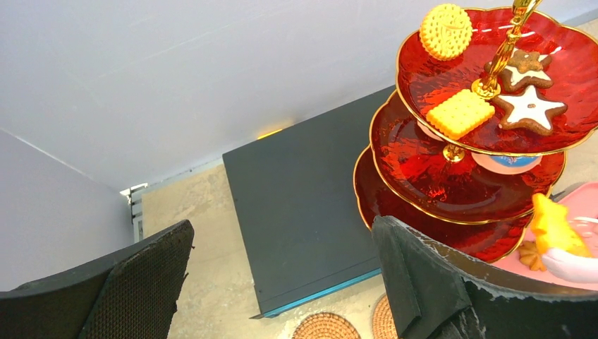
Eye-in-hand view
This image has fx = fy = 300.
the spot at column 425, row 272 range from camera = 9.1 cm.
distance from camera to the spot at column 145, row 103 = 48.0 cm.
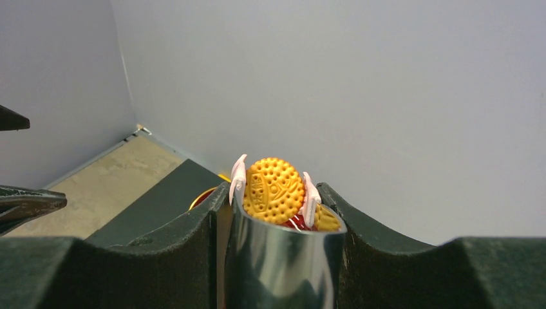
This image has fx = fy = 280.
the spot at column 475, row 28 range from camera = 32.8 cm.
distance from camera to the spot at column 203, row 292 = 8.3 cm.
